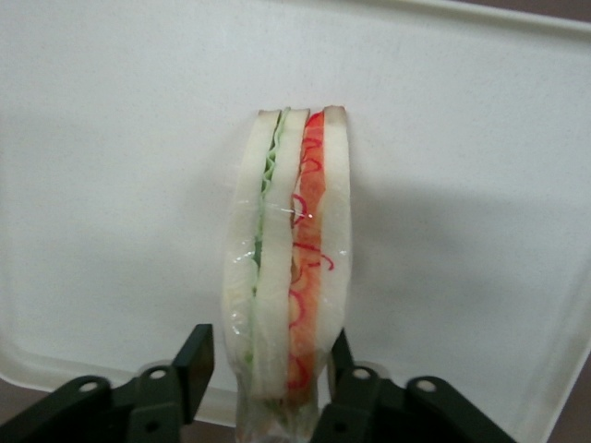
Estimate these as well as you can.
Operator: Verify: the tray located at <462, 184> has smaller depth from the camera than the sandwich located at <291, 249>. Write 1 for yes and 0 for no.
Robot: 0
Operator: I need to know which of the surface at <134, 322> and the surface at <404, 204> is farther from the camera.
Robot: the surface at <134, 322>
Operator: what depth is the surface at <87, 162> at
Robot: around 0.207 metres
